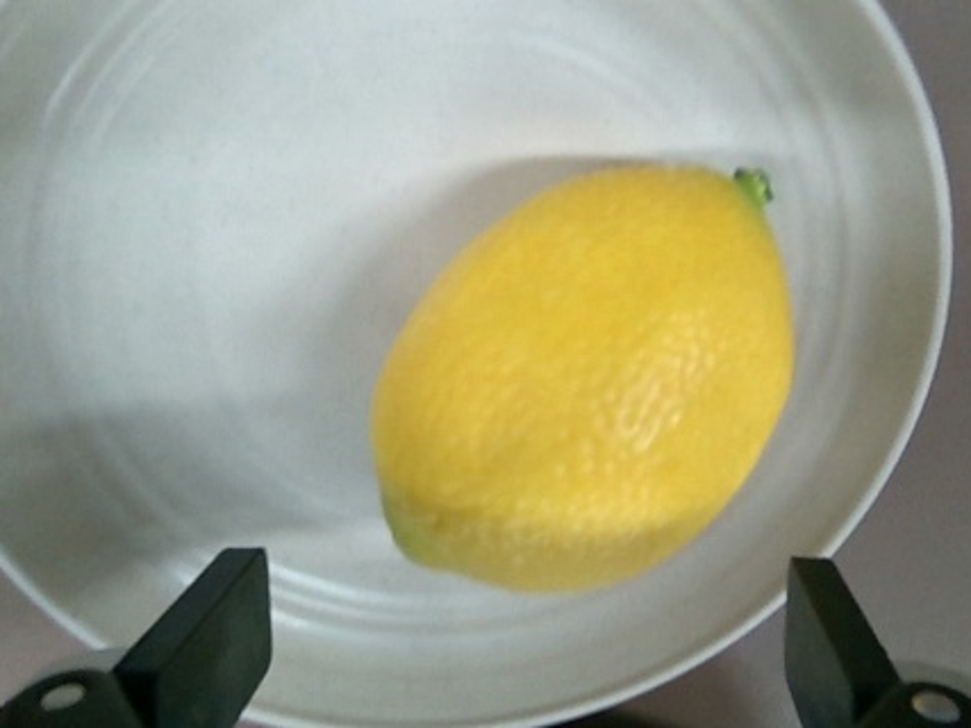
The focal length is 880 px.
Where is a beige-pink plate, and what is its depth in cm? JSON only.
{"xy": [169, 164], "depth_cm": 16.4}
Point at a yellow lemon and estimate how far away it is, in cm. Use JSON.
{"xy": [590, 371], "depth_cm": 14.3}
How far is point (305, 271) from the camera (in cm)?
17.1
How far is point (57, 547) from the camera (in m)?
0.17
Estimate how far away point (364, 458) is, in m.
0.19
